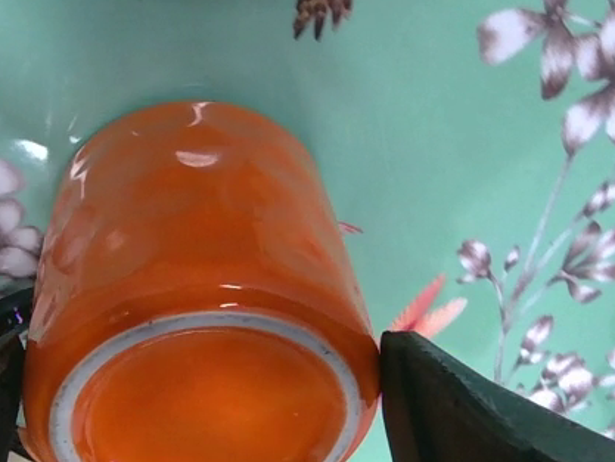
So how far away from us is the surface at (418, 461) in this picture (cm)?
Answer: Around 13.0 centimeters.
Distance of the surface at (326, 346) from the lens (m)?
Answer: Around 0.129 meters.
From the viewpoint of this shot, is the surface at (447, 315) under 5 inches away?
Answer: No.
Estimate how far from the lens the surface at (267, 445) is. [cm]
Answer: Around 14.3 centimeters.
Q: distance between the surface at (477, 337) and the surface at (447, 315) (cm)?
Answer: Around 2.4 centimeters.
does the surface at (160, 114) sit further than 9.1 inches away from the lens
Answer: No.
